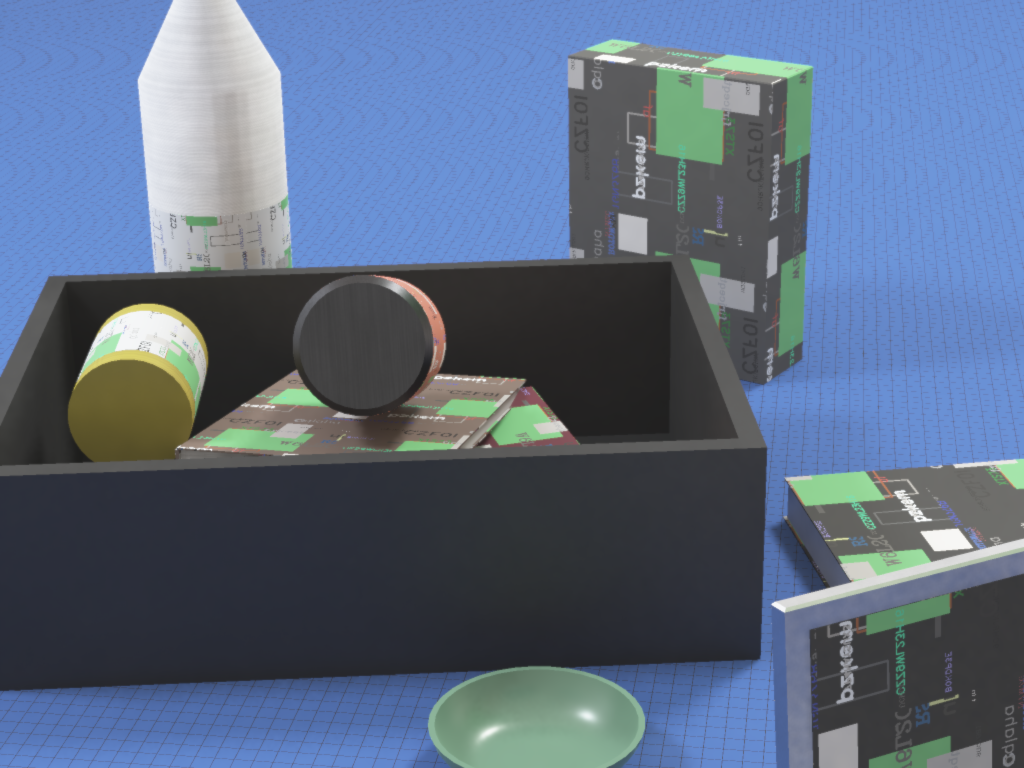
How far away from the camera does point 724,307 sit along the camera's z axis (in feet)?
4.603

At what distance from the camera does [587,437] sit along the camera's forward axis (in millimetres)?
1322

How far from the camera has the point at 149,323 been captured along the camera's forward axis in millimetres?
1130

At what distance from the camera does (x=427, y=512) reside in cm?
102.0

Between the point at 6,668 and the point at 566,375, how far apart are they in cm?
42.2

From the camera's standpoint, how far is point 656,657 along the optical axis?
105.8cm

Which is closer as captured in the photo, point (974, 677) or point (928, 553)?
point (974, 677)

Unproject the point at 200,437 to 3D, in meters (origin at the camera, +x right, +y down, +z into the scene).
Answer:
(-0.167, 0.029, 1.101)

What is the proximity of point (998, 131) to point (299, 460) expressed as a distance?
46.25 inches

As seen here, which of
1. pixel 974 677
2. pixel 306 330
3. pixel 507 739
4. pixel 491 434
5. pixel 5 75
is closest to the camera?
pixel 974 677

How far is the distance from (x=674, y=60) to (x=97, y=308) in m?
0.422

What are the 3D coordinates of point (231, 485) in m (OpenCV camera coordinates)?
(-0.138, 0.050, 1.009)

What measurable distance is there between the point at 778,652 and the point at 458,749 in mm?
345

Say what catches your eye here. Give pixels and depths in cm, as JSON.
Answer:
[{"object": "box", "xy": [699, 181], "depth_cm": 138.2}]

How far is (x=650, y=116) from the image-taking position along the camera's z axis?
138.8 cm

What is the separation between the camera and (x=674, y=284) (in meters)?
1.270

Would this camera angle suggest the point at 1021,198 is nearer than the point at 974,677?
No

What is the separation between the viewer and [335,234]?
5.684 ft
